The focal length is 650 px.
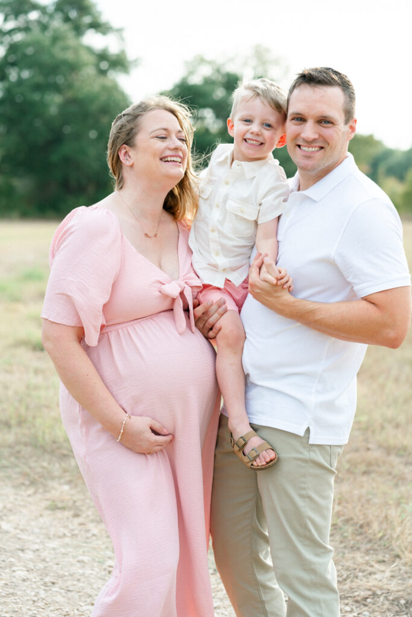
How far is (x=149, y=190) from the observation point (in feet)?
9.42

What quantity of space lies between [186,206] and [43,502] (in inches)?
109

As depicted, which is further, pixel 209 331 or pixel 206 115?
pixel 206 115

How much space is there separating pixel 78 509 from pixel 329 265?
306cm

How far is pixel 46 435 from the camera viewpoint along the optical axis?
5562 millimetres

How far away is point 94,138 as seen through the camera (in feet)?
116

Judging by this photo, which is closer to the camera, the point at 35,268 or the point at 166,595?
the point at 166,595

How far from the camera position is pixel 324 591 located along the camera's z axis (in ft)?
8.29

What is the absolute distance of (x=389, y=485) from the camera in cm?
484

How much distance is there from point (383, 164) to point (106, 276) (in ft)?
233

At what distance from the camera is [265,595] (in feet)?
9.55

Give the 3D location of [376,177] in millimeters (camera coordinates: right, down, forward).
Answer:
(14921, -11508, 57312)

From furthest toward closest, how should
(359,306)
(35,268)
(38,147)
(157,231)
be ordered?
(38,147) → (35,268) → (157,231) → (359,306)

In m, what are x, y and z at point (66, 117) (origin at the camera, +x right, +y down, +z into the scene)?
(-7.60, -10.37, 35.50)

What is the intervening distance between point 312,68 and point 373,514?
9.84 ft

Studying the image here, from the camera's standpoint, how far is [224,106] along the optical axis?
36.2 metres

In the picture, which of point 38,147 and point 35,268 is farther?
point 38,147

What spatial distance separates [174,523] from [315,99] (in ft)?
5.91

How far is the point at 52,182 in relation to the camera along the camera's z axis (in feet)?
121

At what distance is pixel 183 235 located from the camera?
3051 mm

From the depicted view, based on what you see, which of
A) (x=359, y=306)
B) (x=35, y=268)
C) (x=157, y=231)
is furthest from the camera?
(x=35, y=268)

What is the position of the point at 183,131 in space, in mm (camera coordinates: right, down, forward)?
(-104, -802, 2951)

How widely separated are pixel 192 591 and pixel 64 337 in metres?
1.26
